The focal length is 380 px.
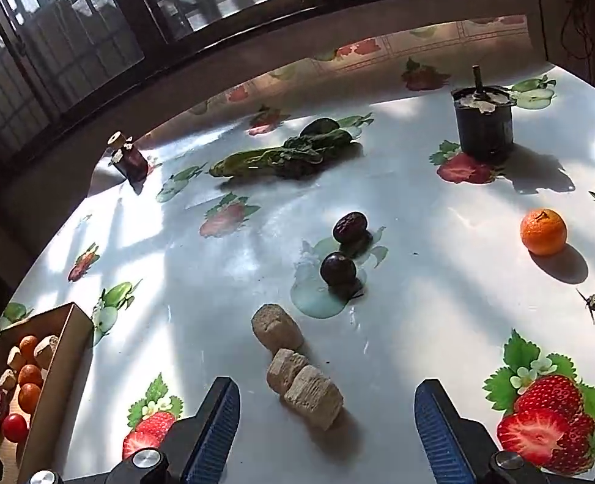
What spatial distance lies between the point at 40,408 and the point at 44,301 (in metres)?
0.281

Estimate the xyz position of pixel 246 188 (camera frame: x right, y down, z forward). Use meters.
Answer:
(-0.063, -0.067, 0.460)

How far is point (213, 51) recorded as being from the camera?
3.866 feet

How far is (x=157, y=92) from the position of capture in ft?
4.210

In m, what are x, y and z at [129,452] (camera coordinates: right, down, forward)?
(-0.132, 0.155, 0.233)

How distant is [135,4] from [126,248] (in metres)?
1.252

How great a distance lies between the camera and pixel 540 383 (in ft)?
0.544

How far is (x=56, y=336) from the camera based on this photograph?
38.3 cm

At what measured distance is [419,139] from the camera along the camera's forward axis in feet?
1.329

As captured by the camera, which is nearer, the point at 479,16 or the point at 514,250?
the point at 514,250

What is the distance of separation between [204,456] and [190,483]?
1.1 cm

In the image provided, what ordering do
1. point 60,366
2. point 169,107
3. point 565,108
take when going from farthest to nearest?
1. point 169,107
2. point 565,108
3. point 60,366

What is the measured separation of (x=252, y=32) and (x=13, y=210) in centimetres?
163.3

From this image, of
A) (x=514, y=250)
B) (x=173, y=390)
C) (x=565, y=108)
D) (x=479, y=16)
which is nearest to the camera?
(x=514, y=250)

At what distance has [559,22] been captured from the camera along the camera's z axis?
35.93 inches

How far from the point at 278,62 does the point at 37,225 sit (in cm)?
157.5

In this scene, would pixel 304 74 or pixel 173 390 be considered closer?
pixel 173 390

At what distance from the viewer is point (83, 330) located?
1.172 ft

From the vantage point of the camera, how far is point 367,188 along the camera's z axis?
14.35 inches

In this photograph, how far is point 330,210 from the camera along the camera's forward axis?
35.8 cm

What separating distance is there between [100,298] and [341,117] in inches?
15.95

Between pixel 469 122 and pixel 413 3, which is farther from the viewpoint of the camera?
pixel 413 3

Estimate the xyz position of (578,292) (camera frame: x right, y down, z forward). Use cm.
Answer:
(18.4, 2.8, 19.5)
